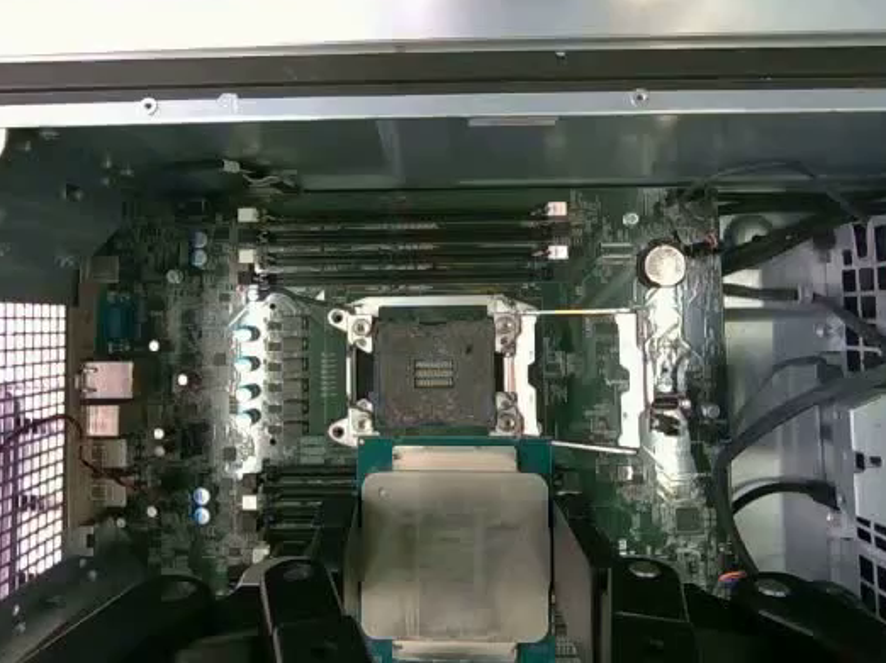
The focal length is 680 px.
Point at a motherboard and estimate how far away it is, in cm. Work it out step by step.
Position in the image: (274, 328)
Opposite edges: (81, 392), (724, 387)
Apparent size = sqrt((724 - 81)^2 + (392 - 387)^2) = 643 px
Physical size: about 30.2 cm
Distance from the camera = focal length * physical size / apparent size = 680 * 30.2 / 643 = 31.9 cm
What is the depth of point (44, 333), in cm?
28.2
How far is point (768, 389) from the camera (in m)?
0.339
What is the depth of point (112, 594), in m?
0.296
